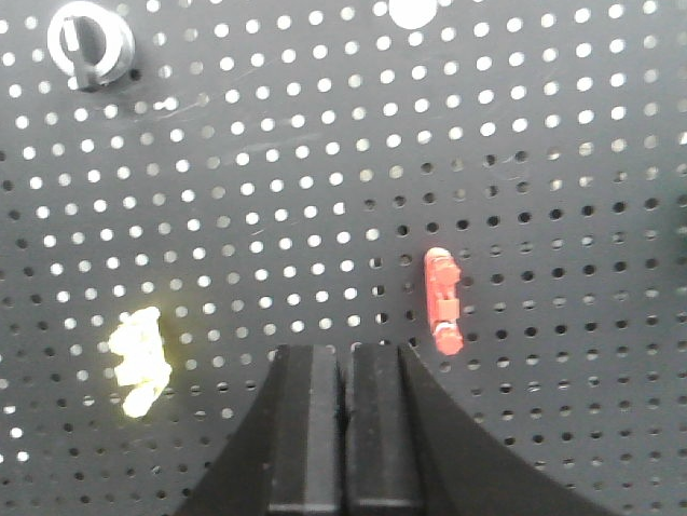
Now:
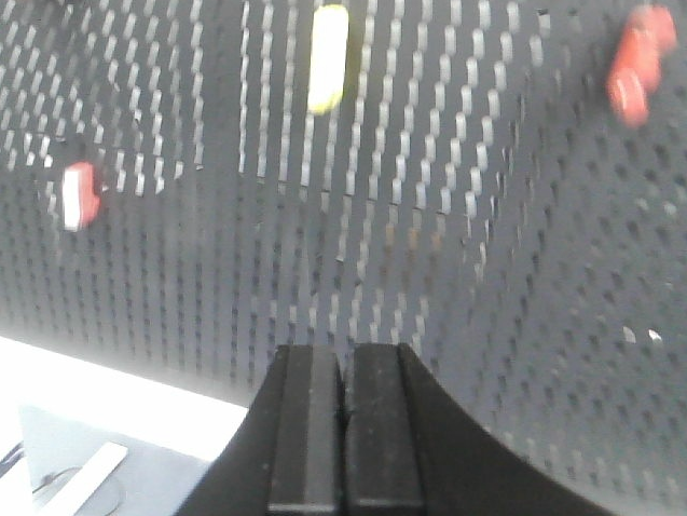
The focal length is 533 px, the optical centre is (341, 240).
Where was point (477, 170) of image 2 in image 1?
hidden
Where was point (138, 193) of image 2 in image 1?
out of view
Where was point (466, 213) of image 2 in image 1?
hidden
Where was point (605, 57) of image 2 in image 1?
[418, 293]
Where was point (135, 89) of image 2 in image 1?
out of view
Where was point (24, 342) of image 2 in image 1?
out of view
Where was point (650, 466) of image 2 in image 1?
out of view
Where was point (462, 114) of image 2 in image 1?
hidden
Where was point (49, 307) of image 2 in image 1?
out of view
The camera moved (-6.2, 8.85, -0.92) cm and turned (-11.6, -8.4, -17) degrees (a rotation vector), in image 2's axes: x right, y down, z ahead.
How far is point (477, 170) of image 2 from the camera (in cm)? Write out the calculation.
Match in image 1: hidden, so can't triangulate
Depth by eye: about 33.6 cm
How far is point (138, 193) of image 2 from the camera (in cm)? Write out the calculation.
Match in image 1: out of view, so can't triangulate
Depth by eye: about 41.1 cm
